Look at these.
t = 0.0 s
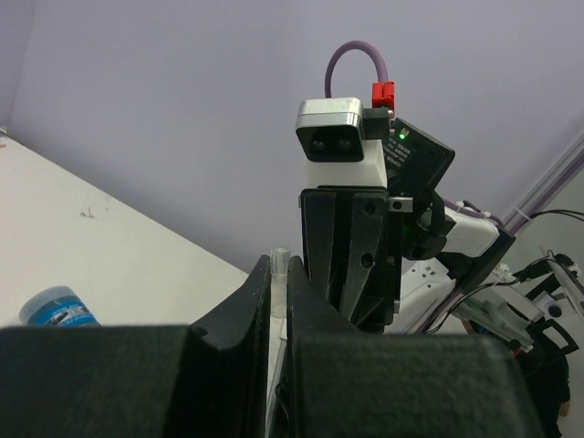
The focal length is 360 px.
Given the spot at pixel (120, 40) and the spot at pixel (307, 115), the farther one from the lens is the spot at pixel (120, 40).
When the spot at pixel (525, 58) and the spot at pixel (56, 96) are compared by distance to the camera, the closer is the spot at pixel (525, 58).
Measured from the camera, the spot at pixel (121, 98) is 73.5 cm away.
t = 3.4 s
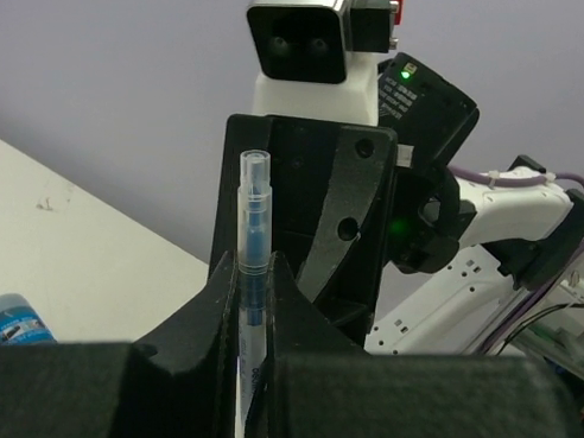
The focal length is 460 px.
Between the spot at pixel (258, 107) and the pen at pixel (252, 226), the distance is 9.9 cm.
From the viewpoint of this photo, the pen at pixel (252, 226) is 12.7 cm away.
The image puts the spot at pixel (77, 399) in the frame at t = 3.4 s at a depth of 3.2 cm.
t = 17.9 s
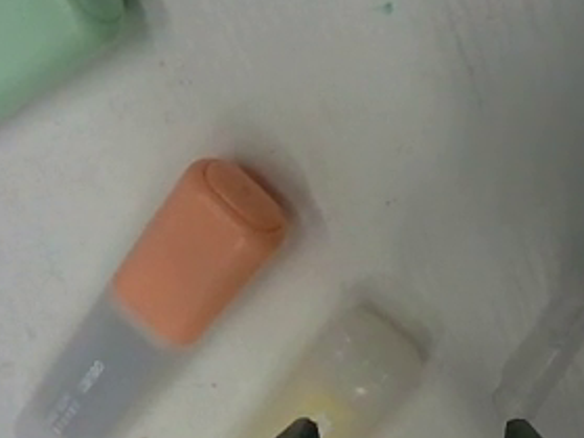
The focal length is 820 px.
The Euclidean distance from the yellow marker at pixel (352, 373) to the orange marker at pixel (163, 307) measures 4.3 cm.
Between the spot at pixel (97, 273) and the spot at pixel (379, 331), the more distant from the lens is the spot at pixel (97, 273).
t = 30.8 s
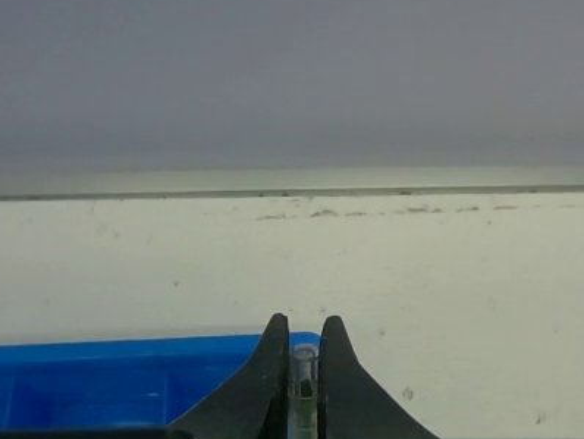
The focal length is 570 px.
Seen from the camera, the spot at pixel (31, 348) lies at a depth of 29.9 cm.
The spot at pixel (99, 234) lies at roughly 43.6 cm from the camera.
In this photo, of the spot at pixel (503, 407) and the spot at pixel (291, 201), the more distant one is the spot at pixel (291, 201).
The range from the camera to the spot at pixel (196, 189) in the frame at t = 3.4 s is 81.4 cm.
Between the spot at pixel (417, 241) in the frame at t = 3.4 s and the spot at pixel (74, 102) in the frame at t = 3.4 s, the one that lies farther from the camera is the spot at pixel (74, 102) in the frame at t = 3.4 s.
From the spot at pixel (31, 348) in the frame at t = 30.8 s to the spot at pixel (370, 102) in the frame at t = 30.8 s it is 27.4 cm.
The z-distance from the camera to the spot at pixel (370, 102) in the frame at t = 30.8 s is 42.4 cm.
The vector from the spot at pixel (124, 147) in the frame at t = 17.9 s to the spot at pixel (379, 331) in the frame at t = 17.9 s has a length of 6.9 cm.
